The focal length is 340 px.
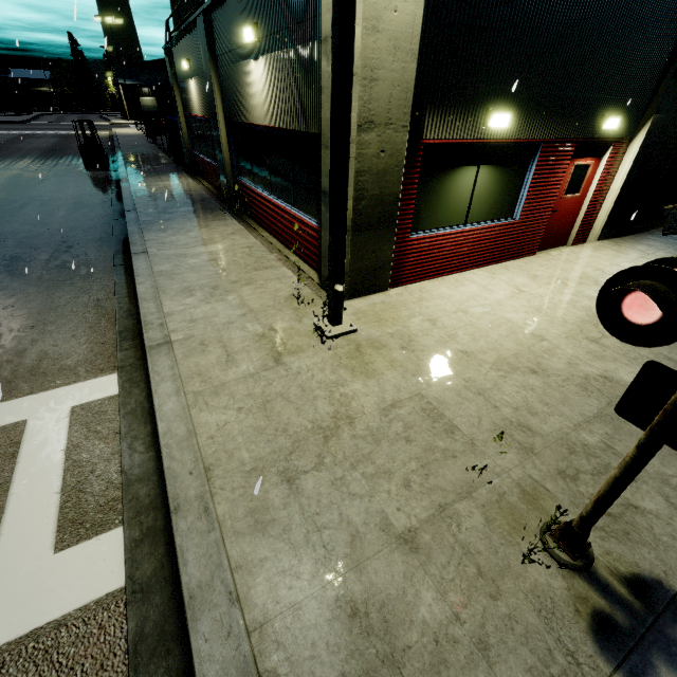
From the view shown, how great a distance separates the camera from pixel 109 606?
2500mm

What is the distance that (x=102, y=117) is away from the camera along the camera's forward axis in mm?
72000

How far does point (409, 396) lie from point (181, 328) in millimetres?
3520

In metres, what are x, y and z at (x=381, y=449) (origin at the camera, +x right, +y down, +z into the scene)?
(0.43, 1.12, 3.42)

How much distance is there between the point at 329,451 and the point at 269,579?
1190 mm

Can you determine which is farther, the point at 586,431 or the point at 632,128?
the point at 632,128

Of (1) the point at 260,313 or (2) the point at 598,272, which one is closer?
(1) the point at 260,313

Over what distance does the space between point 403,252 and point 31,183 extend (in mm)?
17688

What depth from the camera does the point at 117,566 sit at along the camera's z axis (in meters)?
2.72

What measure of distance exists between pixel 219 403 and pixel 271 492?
132cm

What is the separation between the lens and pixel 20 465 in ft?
11.3

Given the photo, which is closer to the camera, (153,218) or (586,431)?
(586,431)

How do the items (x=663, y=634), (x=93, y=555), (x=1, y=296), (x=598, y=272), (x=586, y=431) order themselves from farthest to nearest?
(x=598, y=272)
(x=1, y=296)
(x=586, y=431)
(x=93, y=555)
(x=663, y=634)

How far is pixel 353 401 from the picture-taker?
3.96m

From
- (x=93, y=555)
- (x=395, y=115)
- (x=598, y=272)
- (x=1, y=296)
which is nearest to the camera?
(x=93, y=555)

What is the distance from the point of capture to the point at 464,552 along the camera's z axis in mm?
2635

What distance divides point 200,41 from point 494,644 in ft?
46.3

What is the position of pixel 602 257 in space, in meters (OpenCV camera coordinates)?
(6.51, -1.99, 8.34)

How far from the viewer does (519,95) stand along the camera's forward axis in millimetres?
5910

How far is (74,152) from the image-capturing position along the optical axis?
78.2 feet

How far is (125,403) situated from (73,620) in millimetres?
2178

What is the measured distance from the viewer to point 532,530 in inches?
110

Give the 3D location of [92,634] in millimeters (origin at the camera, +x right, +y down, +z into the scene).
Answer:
(-1721, 2069, 2369)
